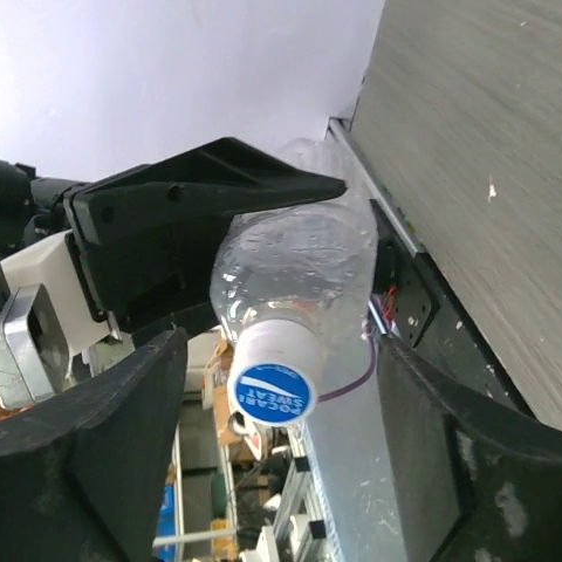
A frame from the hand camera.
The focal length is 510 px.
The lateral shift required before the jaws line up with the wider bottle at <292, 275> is 0.4 cm right.
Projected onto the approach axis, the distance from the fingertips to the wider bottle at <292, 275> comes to 4.5 cm.
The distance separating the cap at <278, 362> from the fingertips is 0.9 cm.
